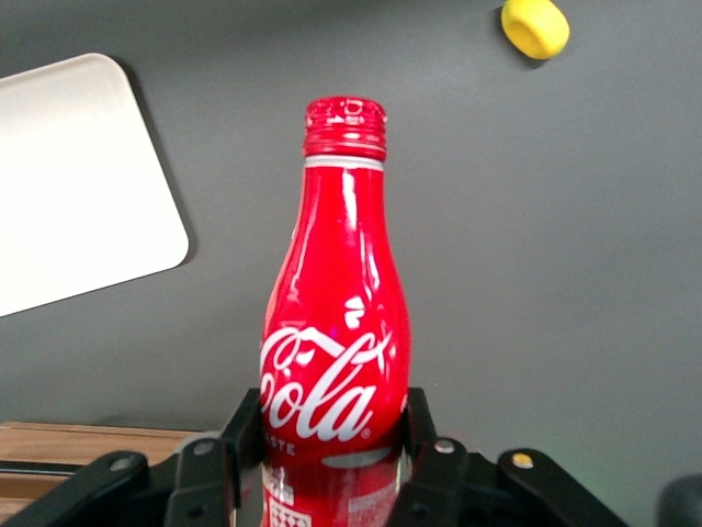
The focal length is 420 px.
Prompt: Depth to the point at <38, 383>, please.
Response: Maybe 22.9in.

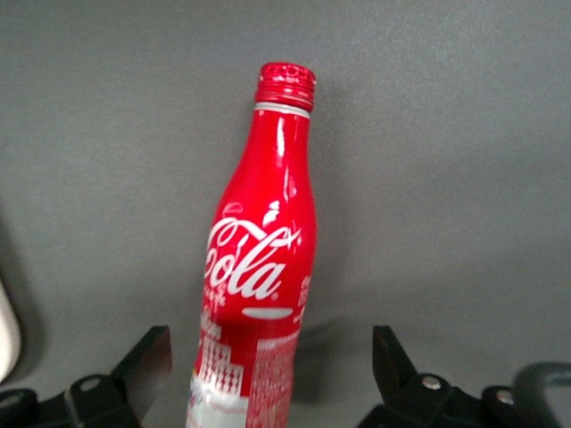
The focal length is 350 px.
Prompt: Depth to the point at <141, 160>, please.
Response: Maybe 7.5in.

